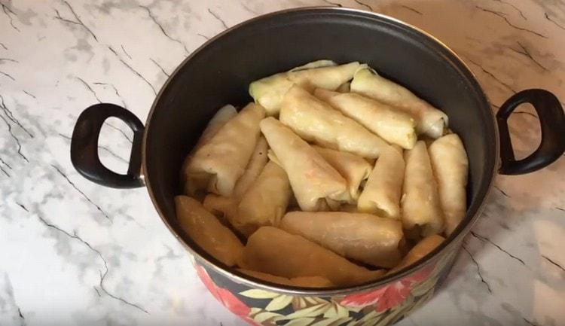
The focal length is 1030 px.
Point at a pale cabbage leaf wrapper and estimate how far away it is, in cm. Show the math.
Position in the image: (349, 234)
Opposite edges: (283, 217), (398, 246)
Span in the image = √((398 − 283)² + (246 − 217)²) = 119 px
Physical span ≈ 7.8 cm
Distance = focal length × physical span / span in the image = 1030 × 7.8 / 119 = 67.5 cm
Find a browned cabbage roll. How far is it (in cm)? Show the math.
Position in the image: (300, 258)
Opposite edges: (245, 246), (381, 275)
Span in the image = √((381 − 245)² + (275 − 246)²) = 139 px
Physical span ≈ 8.9 cm
Distance = focal length × physical span / span in the image = 1030 × 8.9 / 139 = 65.9 cm
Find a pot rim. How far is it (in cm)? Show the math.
Position in the image: (322, 292)
Opposite edges: (142, 169), (491, 187)
Span in the image = √((491 − 142)² + (187 − 169)²) = 349 px
Physical span ≈ 20.5 cm
Distance = focal length × physical span / span in the image = 1030 × 20.5 / 349 = 60.5 cm
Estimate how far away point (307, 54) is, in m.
0.773
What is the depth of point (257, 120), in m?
0.756
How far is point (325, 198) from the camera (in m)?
0.706
